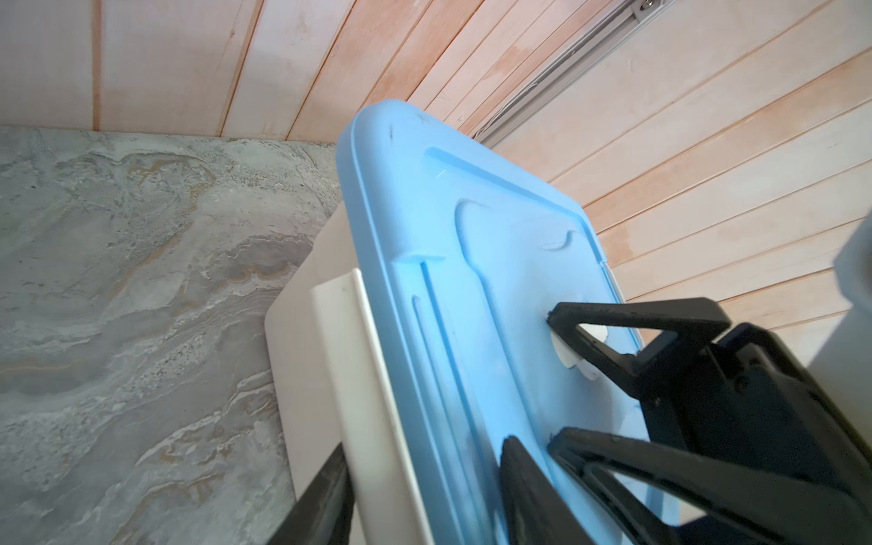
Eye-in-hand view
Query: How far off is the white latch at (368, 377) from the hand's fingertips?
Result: approx 3.1 cm
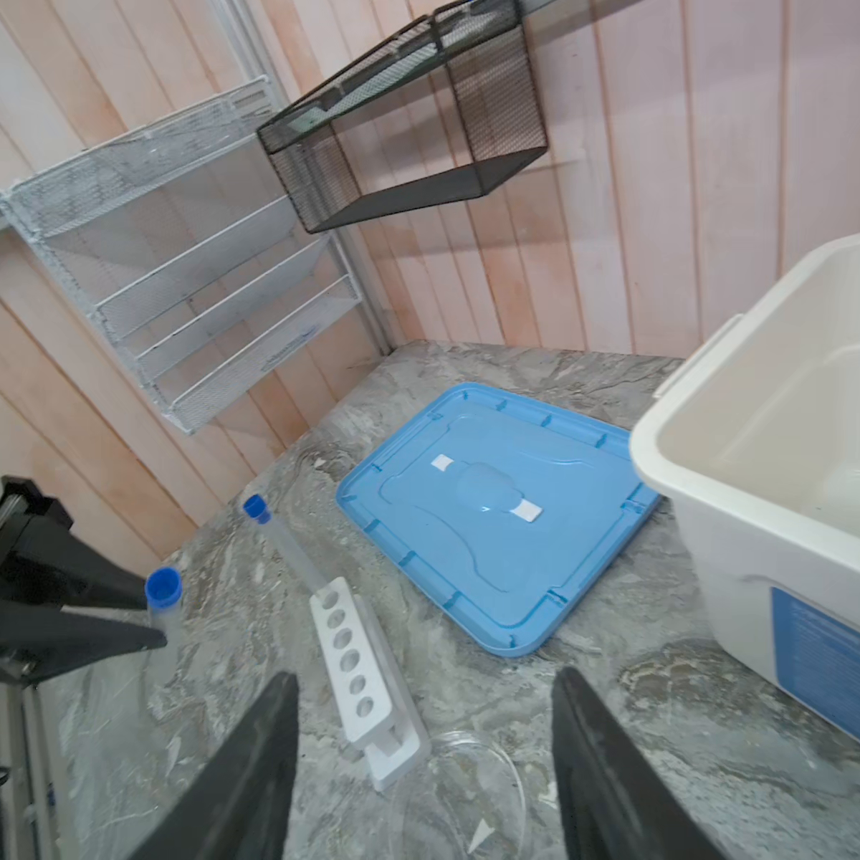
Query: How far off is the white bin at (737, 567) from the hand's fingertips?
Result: approx 21.5 cm
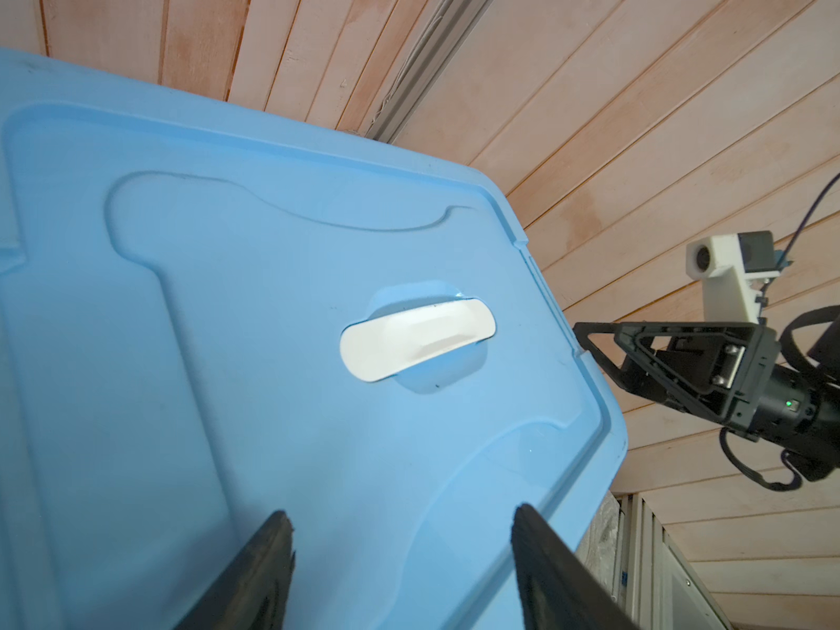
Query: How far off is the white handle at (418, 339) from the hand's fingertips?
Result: approx 8.8 cm
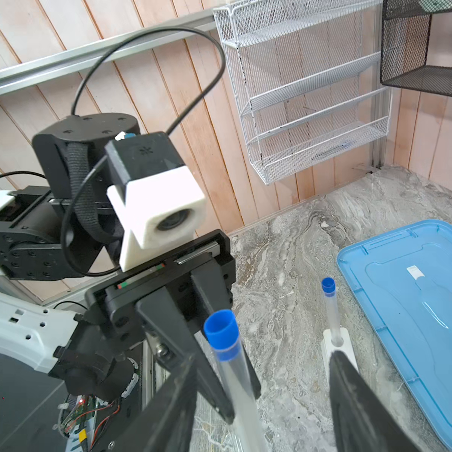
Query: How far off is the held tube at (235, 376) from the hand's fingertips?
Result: approx 3.6 cm
